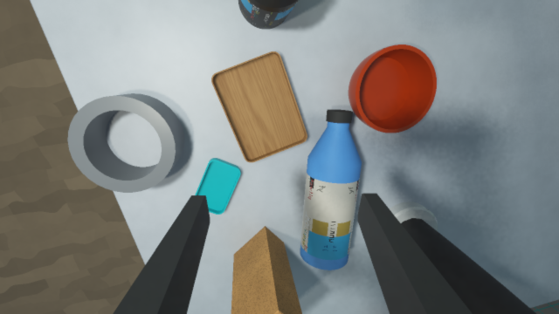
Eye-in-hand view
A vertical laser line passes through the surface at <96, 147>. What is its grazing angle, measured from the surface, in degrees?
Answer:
0 deg
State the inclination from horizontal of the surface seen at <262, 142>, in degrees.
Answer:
0 deg
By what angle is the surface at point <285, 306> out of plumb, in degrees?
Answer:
0 deg
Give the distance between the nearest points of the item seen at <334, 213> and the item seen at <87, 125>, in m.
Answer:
0.152 m
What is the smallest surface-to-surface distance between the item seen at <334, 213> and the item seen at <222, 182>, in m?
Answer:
0.084 m
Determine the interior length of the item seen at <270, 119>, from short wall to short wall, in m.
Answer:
0.113 m
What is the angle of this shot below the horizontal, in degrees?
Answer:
72 deg
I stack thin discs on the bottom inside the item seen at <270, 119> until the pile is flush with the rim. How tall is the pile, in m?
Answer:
0.011 m
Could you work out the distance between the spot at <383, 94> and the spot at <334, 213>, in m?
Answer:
0.167 m
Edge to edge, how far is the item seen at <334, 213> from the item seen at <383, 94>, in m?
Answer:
0.005 m
